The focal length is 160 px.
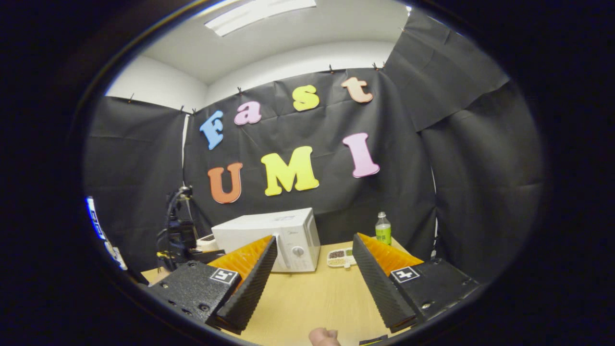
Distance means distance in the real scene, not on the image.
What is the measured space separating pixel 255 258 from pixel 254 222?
0.542 metres

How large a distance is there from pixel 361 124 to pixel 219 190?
106.5 cm

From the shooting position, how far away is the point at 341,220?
0.827 m

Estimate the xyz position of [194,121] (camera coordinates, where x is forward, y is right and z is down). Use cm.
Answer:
(95.8, -97.2, -52.2)

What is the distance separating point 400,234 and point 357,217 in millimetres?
322

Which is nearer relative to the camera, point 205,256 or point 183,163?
point 205,256

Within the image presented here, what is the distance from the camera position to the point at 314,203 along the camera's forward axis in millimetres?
870

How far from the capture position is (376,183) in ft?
2.686

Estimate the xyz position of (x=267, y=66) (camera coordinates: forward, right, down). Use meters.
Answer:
(1.250, -0.468, -1.397)

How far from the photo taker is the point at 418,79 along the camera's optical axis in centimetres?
55.0

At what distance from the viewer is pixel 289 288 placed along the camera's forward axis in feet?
1.306

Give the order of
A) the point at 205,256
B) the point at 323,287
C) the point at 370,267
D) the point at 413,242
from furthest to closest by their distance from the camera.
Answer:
the point at 413,242, the point at 323,287, the point at 205,256, the point at 370,267

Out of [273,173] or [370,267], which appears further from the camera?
[273,173]

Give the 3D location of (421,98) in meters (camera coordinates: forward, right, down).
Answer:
(0.607, 0.658, -0.514)

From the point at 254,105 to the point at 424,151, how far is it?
121.9 cm

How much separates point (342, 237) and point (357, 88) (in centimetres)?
112.9

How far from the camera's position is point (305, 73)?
0.977 m

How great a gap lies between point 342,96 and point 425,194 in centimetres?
90.1

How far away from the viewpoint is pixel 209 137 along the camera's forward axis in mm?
980

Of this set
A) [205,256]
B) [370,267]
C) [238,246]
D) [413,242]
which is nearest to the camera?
[370,267]

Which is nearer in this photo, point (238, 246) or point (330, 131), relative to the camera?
point (238, 246)

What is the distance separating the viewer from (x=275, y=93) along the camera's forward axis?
0.974 meters

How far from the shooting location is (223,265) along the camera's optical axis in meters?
0.085
